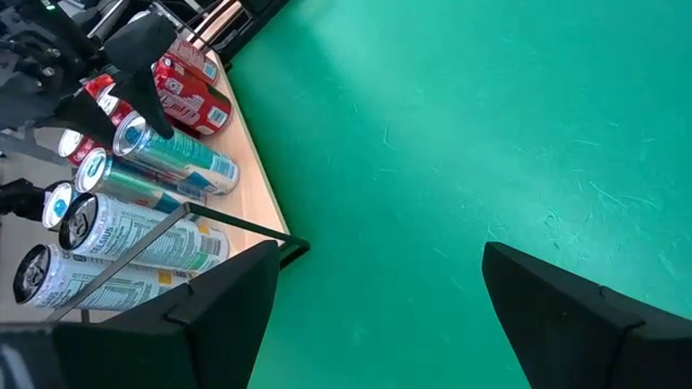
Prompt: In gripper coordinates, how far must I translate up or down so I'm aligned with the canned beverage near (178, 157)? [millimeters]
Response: Down by 42 millimeters

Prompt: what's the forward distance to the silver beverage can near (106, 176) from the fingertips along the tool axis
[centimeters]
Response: 24.7 centimeters

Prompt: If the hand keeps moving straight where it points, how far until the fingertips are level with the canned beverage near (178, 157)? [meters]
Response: 0.288 meters

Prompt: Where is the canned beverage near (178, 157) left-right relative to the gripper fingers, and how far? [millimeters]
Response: Left by 205 millimeters

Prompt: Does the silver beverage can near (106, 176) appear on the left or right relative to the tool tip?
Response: Left

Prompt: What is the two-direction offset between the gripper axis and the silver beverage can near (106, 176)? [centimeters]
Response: Left by 26.4 centimeters, down by 5.2 centimeters

